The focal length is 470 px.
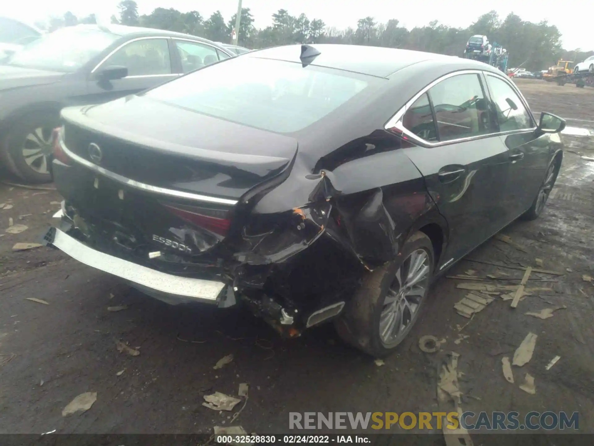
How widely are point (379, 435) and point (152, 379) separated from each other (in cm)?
126

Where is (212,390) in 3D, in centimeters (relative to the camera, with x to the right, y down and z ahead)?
(-46, 91, 254)

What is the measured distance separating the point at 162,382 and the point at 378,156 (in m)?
1.72

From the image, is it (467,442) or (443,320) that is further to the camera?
(443,320)

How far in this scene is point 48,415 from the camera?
231 centimetres

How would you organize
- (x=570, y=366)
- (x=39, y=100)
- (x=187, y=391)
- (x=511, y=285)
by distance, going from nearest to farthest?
(x=187, y=391)
(x=570, y=366)
(x=511, y=285)
(x=39, y=100)

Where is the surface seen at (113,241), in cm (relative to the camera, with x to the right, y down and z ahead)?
(-100, 10, 256)

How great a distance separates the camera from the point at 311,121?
8.38 ft

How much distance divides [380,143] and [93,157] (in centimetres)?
155

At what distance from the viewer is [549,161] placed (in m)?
4.98

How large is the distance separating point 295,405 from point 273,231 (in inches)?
40.3

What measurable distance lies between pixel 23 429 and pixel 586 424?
2927mm

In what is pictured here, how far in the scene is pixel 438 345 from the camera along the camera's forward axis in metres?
3.15

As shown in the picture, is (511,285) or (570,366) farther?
(511,285)

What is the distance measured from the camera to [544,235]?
5.14m

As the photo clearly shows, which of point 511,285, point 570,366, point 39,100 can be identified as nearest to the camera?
point 570,366

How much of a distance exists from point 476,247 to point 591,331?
103 cm

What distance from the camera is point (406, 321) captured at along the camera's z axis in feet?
10.2

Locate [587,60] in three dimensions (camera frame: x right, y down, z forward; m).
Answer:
(21.50, -12.02, 34.66)

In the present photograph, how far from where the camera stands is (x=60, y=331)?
9.57 ft

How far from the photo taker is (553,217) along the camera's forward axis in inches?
225

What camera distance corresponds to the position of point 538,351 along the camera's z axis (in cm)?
318

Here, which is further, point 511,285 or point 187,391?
point 511,285
